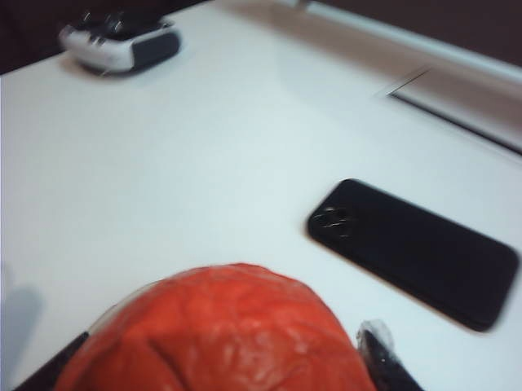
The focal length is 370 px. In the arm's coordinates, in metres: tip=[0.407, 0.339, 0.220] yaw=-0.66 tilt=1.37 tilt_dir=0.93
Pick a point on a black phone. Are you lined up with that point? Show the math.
Black phone: at (459, 270)
Where the gripper would land if it went straight down: (230, 338)
Error right in the picture: about 0.143 m
Error up in the picture: about 0.130 m
Picture right, in the arm's axes = (cos(yaw), sin(yaw)) = (cos(-0.66), sin(-0.66)) = (0.790, -0.613)
Picture up, in the arm's axes = (-sin(yaw), cos(yaw)) = (0.613, 0.790)
Move = error right * picture right + error up * picture up = 0.143 * (0.790, -0.613) + 0.130 * (0.613, 0.790) = (0.193, 0.015) m
Target = tip + move = (0.407, 0.339) + (0.193, 0.015) = (0.600, 0.354) m
Distance to move = sqrt(0.193^2 + 0.015^2) = 0.194 m
Lined up (within 0.02 m)? 0.194 >= 0.02, so no
